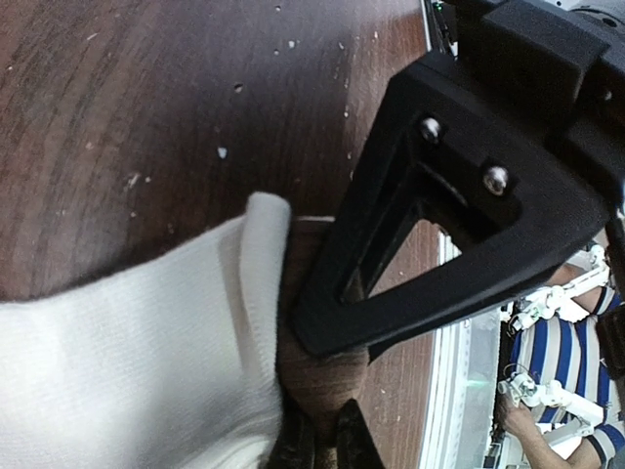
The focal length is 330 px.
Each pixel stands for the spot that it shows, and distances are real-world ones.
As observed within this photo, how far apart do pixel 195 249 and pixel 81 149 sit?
0.114 feet

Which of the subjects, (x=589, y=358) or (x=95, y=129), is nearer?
(x=95, y=129)

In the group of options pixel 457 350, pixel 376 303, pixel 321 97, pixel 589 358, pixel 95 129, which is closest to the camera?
pixel 95 129

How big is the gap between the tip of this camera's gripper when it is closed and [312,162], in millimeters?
86

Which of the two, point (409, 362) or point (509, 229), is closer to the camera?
point (509, 229)

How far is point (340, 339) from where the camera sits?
0.08m

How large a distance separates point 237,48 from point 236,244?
6.2 centimetres

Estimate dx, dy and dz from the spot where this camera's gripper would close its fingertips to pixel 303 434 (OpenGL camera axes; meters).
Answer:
(-0.006, 0.005, 0.020)

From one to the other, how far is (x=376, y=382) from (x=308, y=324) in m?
0.08

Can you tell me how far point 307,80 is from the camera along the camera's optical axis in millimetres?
118

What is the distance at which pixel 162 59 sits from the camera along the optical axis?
6.7 centimetres

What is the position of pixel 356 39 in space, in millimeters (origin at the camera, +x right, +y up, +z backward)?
(20, 115, -160)

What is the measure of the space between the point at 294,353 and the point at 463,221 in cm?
6.5

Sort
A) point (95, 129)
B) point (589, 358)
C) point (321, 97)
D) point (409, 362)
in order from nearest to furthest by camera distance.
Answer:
point (95, 129) < point (321, 97) < point (409, 362) < point (589, 358)

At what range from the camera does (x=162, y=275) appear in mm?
65

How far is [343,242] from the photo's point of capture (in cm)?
8.5

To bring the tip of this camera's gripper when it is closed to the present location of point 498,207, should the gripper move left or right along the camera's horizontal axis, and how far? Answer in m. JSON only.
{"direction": "right", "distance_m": 0.041}

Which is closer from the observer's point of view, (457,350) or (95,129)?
(95,129)

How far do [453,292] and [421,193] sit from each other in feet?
0.15

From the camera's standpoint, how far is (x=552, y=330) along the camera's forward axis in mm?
743

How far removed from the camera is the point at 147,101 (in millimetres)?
65

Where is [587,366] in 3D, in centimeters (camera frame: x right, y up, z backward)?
(74.2, -34.1, -66.6)

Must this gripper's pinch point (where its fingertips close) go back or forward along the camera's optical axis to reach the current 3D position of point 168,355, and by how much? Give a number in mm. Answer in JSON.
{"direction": "back", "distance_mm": 31}

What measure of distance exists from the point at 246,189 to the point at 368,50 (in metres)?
0.14

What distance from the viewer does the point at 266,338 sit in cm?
8.0

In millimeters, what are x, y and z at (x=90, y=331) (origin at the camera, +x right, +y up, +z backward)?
(-44, -16, -50)

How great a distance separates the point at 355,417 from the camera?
0.260 ft
